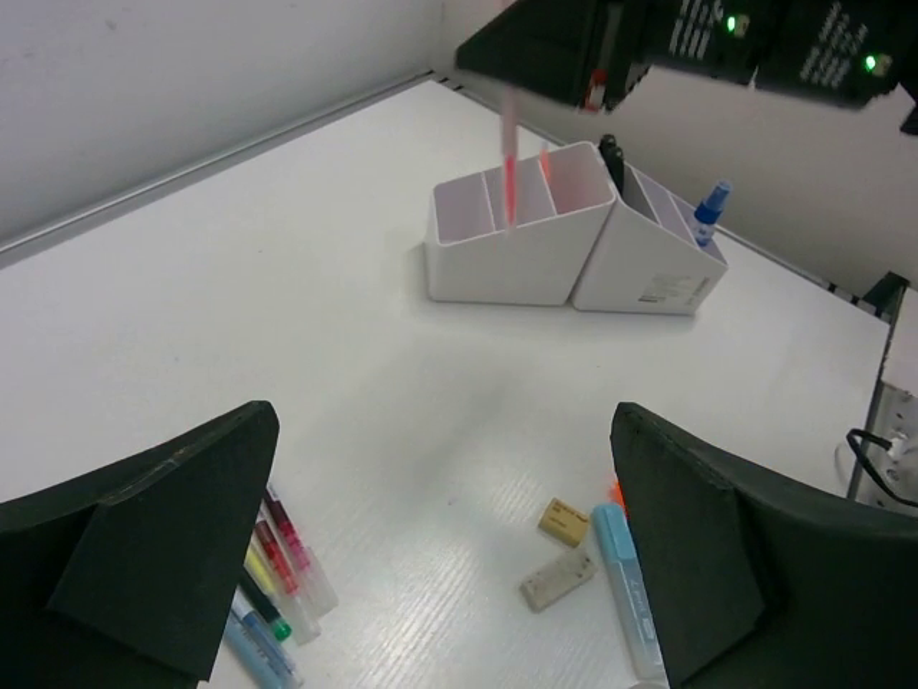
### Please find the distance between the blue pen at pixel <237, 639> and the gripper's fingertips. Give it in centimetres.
27.3 centimetres from the fingertips.

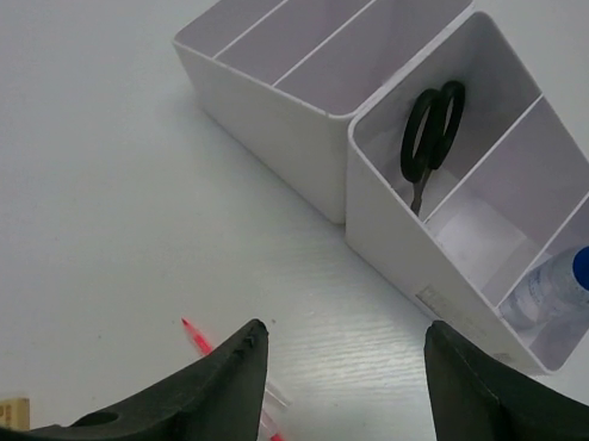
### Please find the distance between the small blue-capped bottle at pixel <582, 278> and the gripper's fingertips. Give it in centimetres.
12.9 centimetres from the fingertips.

